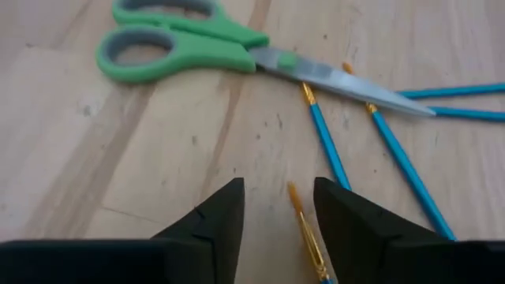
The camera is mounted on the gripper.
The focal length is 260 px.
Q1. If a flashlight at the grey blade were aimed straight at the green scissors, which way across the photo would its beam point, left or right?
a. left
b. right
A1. a

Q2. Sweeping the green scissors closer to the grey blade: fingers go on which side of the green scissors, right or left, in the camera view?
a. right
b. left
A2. b

